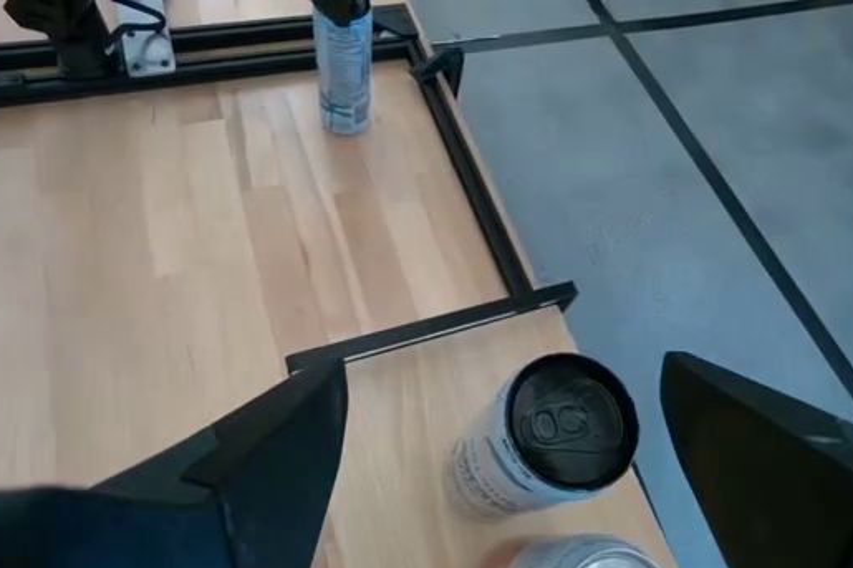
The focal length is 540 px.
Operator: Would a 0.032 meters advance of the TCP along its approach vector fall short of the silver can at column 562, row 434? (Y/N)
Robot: Y
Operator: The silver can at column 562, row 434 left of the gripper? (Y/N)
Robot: N
